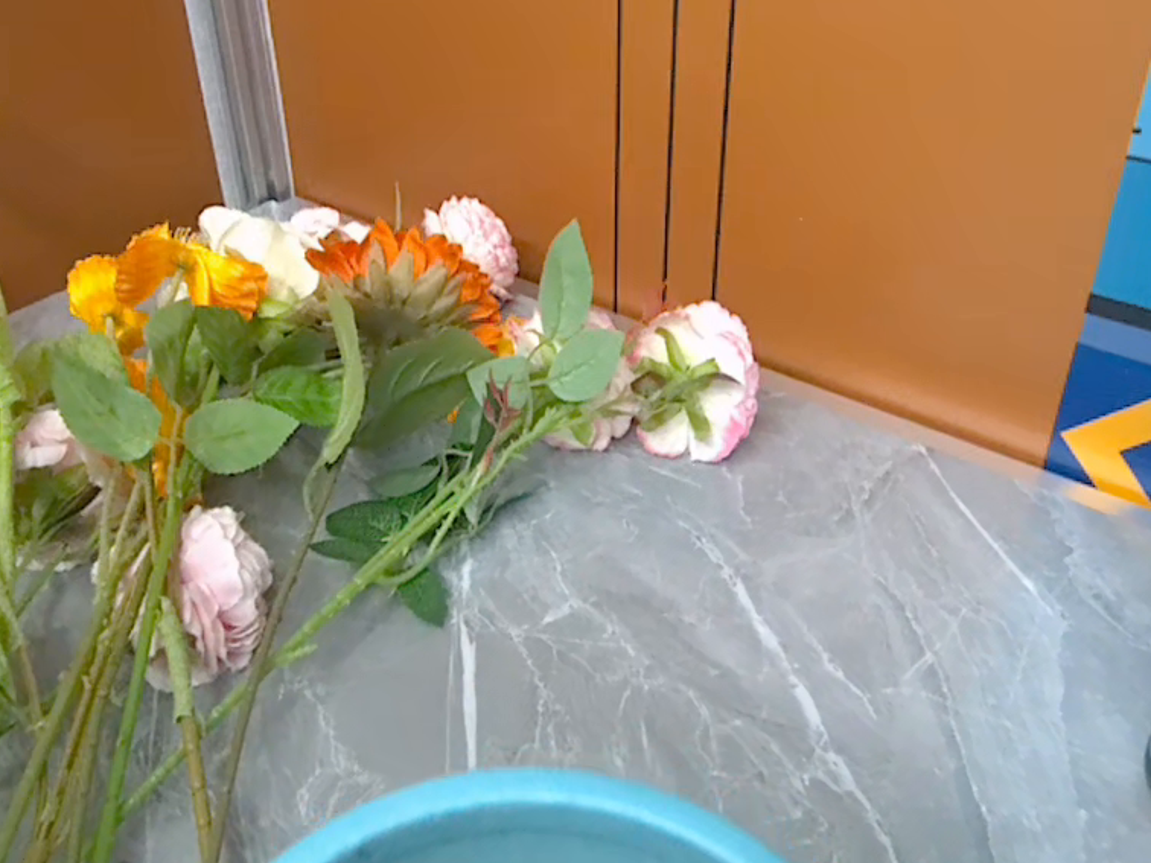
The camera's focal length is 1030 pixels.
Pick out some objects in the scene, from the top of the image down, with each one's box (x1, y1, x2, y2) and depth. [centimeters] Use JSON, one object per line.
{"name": "artificial flower", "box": [420, 196, 519, 301], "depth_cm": 61.0}
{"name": "artificial flower", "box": [199, 205, 320, 303], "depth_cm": 52.2}
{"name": "artificial flower", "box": [311, 222, 510, 352], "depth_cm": 49.9}
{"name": "artificial flower", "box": [116, 224, 184, 307], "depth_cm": 48.9}
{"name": "artificial flower", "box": [181, 242, 271, 317], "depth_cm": 49.6}
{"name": "artificial flower", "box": [67, 254, 143, 347], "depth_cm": 52.1}
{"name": "artificial flower", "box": [624, 301, 761, 463], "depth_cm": 50.5}
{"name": "artificial flower", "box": [174, 507, 273, 677], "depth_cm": 40.1}

